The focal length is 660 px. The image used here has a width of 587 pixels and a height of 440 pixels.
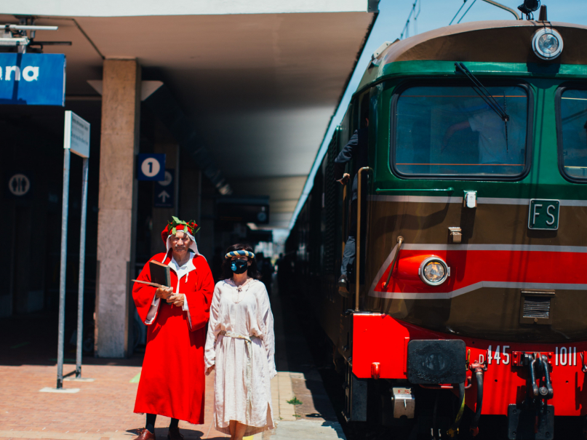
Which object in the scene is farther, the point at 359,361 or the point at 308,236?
the point at 308,236

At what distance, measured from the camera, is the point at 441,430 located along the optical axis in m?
4.98

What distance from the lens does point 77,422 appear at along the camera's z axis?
241 inches

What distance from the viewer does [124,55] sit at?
33.3 ft

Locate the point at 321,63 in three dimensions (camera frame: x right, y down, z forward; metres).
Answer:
(0.48, -2.62, 11.03)

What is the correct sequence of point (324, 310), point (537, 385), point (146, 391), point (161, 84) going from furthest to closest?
1. point (161, 84)
2. point (324, 310)
3. point (146, 391)
4. point (537, 385)

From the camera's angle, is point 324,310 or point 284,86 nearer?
point 324,310

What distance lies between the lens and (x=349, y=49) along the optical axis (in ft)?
33.0

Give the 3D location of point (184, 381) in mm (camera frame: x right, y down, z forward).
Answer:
(-888, 1316, 5416)

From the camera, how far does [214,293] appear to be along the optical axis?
5353 mm

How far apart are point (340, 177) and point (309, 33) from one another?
358 centimetres

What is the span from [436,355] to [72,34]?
7077mm

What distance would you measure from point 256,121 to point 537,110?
11937 mm

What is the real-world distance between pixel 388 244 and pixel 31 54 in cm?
555

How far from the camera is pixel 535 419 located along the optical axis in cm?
462

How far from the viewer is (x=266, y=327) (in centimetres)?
533

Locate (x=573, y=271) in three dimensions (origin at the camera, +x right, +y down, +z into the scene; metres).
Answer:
(2.03, 0.37, 4.74)

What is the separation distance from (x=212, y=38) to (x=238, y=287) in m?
5.30

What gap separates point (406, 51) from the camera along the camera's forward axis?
497 centimetres

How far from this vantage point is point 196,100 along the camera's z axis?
13853mm

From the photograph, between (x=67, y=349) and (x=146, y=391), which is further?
(x=67, y=349)

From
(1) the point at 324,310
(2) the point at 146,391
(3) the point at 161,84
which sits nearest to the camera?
(2) the point at 146,391

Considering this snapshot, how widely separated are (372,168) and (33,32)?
18.3 ft
